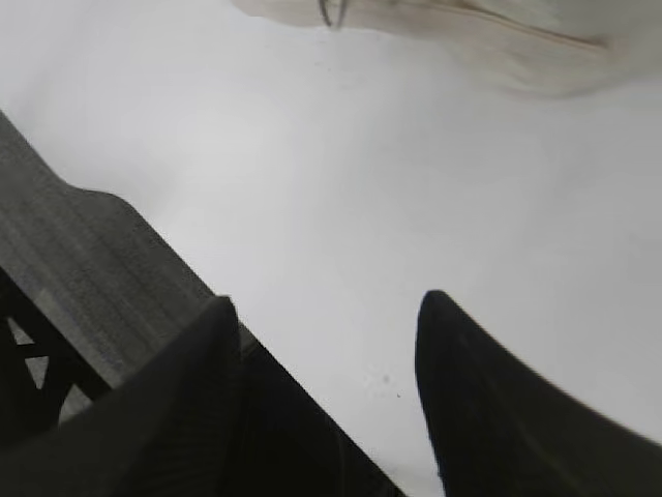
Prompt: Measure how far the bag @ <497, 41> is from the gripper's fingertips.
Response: about 17.6 centimetres

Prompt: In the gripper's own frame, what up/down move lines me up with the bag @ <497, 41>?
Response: 5.5 centimetres up

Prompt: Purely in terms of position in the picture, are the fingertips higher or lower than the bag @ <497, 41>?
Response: lower

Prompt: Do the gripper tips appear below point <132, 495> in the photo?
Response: no

